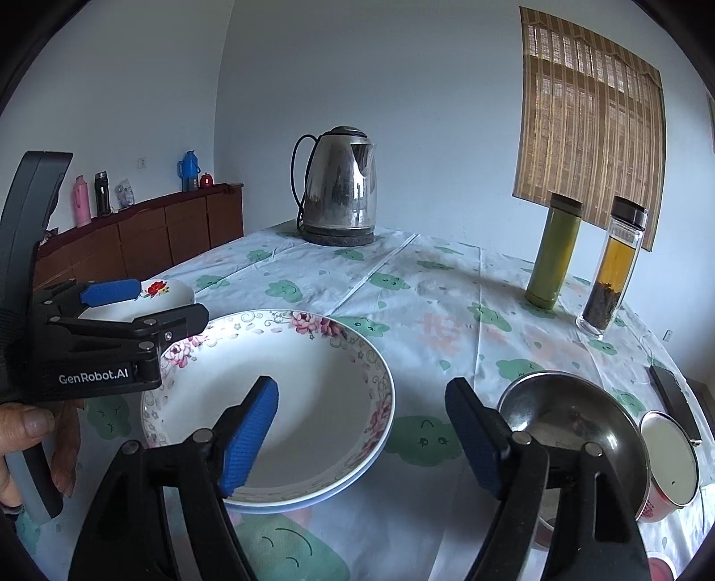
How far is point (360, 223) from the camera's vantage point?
54.9cm

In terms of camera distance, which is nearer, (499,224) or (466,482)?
(466,482)

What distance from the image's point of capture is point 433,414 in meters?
0.198

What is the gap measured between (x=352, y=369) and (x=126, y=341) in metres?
0.162

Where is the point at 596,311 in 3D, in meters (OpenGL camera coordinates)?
(0.370, -0.006, -0.311)

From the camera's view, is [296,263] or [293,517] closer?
[293,517]

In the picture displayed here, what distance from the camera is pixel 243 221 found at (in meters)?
2.318

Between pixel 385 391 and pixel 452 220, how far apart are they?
66.80 inches

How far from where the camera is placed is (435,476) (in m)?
0.151

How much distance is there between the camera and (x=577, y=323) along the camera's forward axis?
1.140ft

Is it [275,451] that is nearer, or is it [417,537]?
[417,537]

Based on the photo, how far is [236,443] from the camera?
0.072 metres

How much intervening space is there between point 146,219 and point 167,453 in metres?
2.023

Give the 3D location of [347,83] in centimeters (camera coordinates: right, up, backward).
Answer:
(-9.0, 155.8, -143.9)

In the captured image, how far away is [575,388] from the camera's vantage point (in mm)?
145

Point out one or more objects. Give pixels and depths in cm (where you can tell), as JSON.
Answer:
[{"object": "smaller enamel bowl", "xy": [670, 465]}, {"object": "steel bowl", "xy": [577, 428], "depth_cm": 13.3}]

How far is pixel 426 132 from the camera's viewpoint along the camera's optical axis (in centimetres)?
144.1

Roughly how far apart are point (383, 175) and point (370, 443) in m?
1.818
